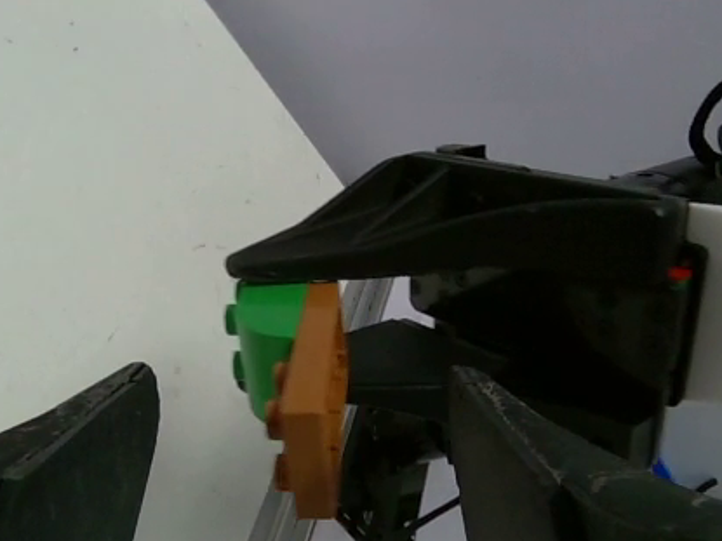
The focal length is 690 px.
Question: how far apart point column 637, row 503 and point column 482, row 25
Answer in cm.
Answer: 64.9cm.

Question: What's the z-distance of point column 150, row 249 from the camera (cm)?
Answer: 46.4cm.

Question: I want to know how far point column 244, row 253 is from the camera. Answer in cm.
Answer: 20.7cm.

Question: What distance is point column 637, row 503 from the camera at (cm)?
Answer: 7.4cm.

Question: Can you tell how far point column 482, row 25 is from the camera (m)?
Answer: 0.665m.

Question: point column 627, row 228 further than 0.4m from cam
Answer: No.

